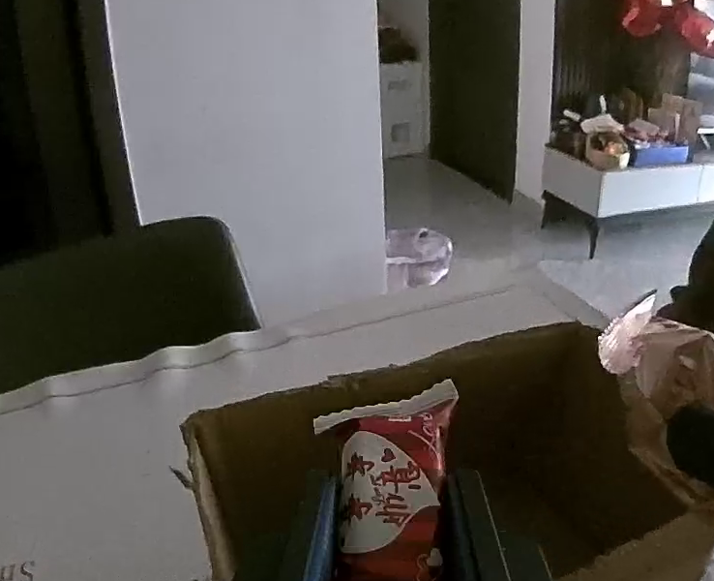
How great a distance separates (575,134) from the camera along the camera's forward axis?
2.326 meters

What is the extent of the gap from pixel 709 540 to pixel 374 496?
0.686ft

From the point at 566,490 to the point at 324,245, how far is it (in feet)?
3.921

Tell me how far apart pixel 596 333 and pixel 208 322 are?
0.443 meters

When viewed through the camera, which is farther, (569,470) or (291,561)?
(569,470)

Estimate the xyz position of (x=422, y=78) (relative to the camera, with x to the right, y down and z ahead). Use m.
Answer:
(0.385, -1.298, 3.468)

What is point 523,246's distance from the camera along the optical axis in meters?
2.503

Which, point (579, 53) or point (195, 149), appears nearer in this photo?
point (195, 149)

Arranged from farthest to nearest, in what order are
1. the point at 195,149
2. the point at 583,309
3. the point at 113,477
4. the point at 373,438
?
the point at 195,149 > the point at 583,309 > the point at 113,477 > the point at 373,438

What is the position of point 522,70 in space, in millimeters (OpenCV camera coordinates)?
(756, -1037, 2567)

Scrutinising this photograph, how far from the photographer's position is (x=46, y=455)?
472mm

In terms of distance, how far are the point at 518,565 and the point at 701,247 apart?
0.699m

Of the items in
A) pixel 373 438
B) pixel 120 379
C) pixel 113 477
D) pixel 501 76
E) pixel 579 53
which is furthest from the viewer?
pixel 501 76

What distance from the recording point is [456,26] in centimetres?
307.0

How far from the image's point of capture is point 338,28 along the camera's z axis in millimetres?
1269

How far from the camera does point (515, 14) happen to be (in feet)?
8.353

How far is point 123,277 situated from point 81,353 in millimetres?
96

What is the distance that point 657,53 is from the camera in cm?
232.4

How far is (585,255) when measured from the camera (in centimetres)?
238.6

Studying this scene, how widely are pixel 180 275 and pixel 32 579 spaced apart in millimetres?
365

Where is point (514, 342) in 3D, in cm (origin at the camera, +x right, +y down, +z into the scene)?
(8.8, 2.8, 32.3)

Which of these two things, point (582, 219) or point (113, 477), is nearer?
point (113, 477)

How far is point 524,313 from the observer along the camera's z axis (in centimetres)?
63.4
